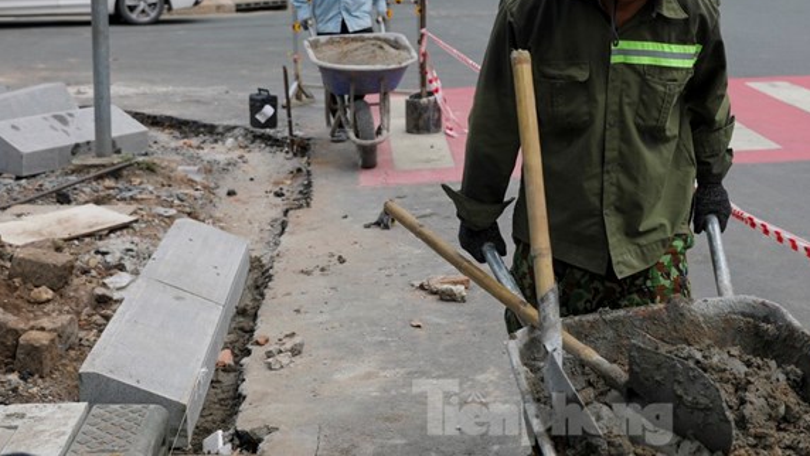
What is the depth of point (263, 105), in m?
8.852
